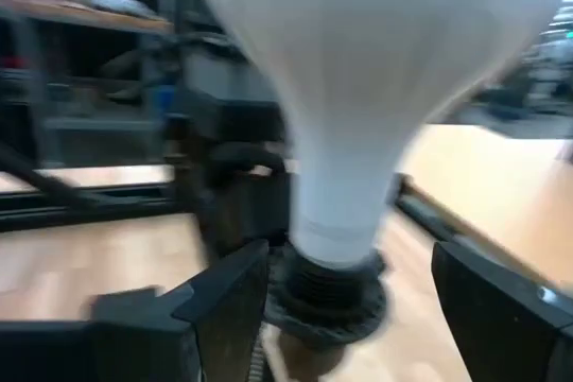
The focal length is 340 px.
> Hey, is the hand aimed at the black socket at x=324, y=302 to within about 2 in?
Yes.
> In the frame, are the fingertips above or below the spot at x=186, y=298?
Above.
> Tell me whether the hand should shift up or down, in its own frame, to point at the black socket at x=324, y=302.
Down.
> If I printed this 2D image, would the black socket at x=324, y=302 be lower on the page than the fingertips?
Yes.
